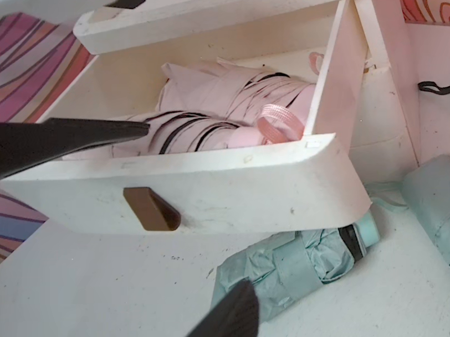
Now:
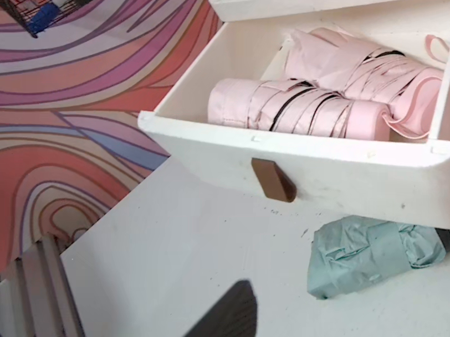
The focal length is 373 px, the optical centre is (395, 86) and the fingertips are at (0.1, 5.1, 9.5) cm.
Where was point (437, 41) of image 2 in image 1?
[321, 54]
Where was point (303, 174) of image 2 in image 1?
[184, 196]
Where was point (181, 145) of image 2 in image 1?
[43, 190]
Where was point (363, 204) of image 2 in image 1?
[253, 217]
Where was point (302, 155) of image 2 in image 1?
[176, 173]
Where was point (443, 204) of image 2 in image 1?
[329, 200]
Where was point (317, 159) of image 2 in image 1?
[193, 175]
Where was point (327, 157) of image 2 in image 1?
[203, 170]
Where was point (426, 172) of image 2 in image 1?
[302, 167]
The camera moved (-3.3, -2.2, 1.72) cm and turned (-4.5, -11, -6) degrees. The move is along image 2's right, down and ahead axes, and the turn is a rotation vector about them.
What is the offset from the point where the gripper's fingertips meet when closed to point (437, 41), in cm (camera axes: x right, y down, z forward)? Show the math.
Same point in image 1: (321, 54)
Lens distortion: small
With the camera's turn undone = (321, 54) rotated by (4.5, 11, 6) degrees = (398, 21)
Disparity in x = 398 - 437 = -39 px
Pixels from centre = 398 - 395 = 3 px
Depth = (focal length · move right - pixels from centre · move ahead) / disparity = (373 · (-3.3) - 3 · 1.72) / (-39) = (-1230.9 - 5.16) / (-39) = -1236.06 / (-39) = 31.7 cm
Right of the camera ≈ 3.6 cm
Down from the camera ≈ -3.6 cm
From the fingertips = (right, down, depth) - fingertips = (3.6, -3.6, 31.7) - (0.1, 5.1, 9.5) = (3.5, -8.7, 22.2) cm
Between the fingers? no
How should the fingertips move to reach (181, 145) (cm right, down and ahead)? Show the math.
Same point in image 1: (43, 190)
Lens distortion: small, but non-square pixels can throw off triangulation
Depth ≈ 28.8 cm
Right of the camera ≈ -16.5 cm
Down from the camera ≈ 4.3 cm
From the fingertips = (right, down, depth) - fingertips = (-16.5, 4.3, 28.8) - (0.1, 5.1, 9.5) = (-16.6, -0.8, 19.3) cm
Between the fingers? no
